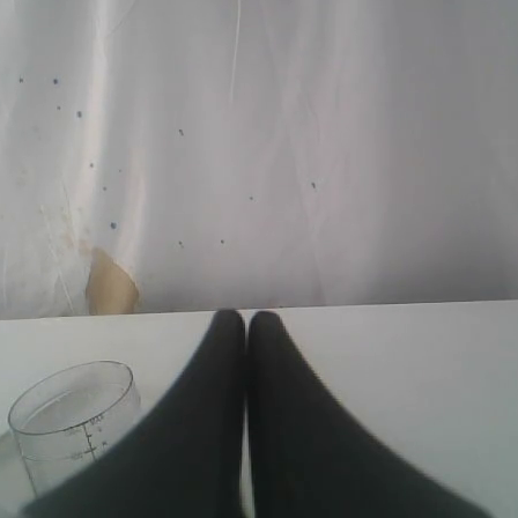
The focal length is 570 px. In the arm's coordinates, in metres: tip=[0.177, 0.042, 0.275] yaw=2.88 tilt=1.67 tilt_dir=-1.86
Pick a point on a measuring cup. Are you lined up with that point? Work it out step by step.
Measuring cup: at (75, 435)
Where the gripper would land, going straight down: below the picture
Error right in the picture ~ -0.156 m
Error up in the picture ~ 0.255 m
Picture right, in the arm's axes = (cos(yaw), sin(yaw)) = (cos(2.88), sin(2.88)) = (-0.966, 0.259)
Picture up, in the arm's axes = (-sin(yaw), cos(yaw)) = (-0.259, -0.966)
Move = error right * picture right + error up * picture up = -0.156 * (-0.966, 0.259) + 0.255 * (-0.259, -0.966) = (0.085, -0.287) m
New position = tip + move = (0.177, 0.042) + (0.085, -0.287) = (0.262, -0.245) m
Distance to move = sqrt(0.085**2 + (-0.287)**2) = 0.299 m
Lined up (within 0.02 m)? 0.299 >= 0.02, so no
